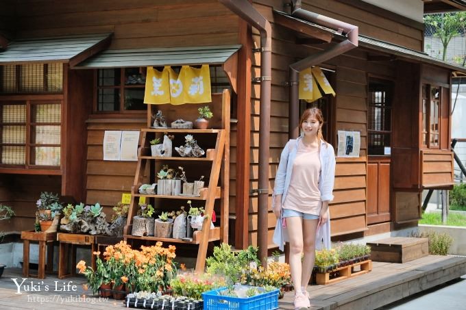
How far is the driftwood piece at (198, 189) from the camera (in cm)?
925.8
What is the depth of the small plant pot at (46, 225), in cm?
1018.0
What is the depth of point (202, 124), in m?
9.438
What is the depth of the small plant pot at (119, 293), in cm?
855.5
